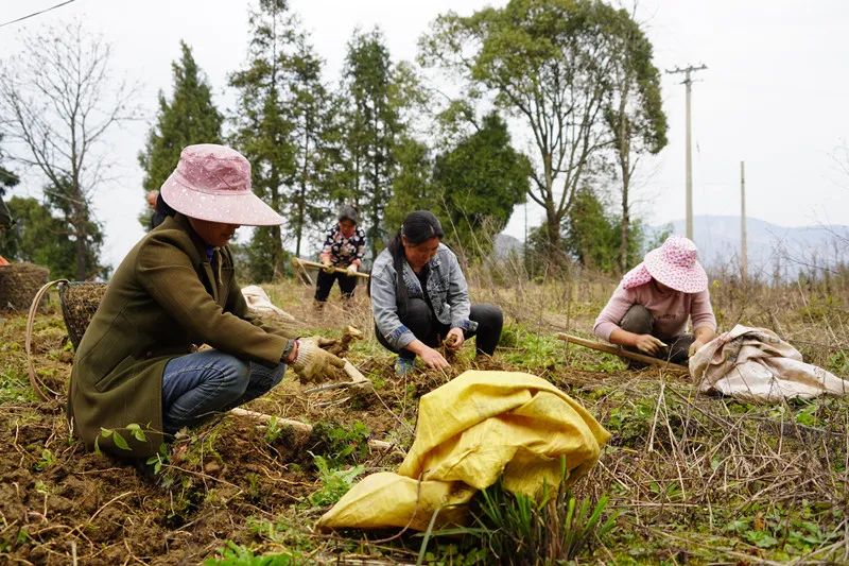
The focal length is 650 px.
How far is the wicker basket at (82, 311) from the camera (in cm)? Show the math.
Opposite edges: (106, 283), (73, 349)
Real span ≈ 42.7 cm
Span in pixels = √((106 − 73)² + (349 − 283)²) = 74 px
Depth = focal length × real span ÷ span in pixels = 650 × 42.7 ÷ 74 = 375.1 cm
